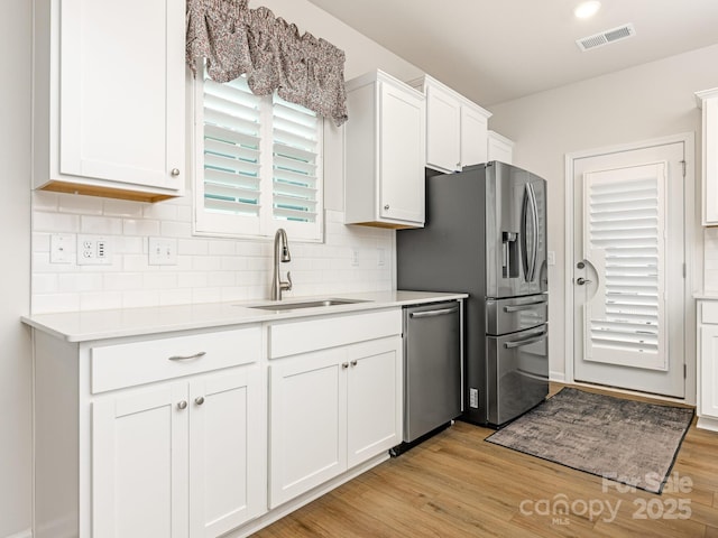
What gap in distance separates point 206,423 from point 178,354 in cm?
28

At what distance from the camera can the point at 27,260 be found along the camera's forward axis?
1.69m

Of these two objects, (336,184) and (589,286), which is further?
(589,286)

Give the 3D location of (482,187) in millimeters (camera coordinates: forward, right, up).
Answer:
(2906, 836, 549)

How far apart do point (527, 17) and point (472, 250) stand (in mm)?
1676

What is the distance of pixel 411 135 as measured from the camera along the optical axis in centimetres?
307

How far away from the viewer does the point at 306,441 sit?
1921 mm

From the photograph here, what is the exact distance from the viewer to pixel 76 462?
1.28m

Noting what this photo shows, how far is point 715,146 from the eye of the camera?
10.0 feet

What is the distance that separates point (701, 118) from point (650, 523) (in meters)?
3.07

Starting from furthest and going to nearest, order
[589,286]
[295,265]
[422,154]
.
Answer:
[589,286] → [422,154] → [295,265]

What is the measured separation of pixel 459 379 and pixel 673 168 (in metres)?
2.56

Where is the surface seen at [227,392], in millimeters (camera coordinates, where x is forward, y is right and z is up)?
(1620, -496, -466)

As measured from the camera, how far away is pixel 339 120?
287 centimetres

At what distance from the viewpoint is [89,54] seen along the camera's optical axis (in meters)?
1.56

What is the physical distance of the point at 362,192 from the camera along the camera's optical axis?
9.54 feet

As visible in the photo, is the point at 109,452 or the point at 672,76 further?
the point at 672,76

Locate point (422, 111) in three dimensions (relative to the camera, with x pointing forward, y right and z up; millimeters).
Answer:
(3166, 466, 1158)

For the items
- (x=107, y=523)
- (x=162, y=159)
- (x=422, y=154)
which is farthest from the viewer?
(x=422, y=154)

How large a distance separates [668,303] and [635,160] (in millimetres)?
1252

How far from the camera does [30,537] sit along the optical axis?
1.70 m

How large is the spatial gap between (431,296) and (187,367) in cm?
171
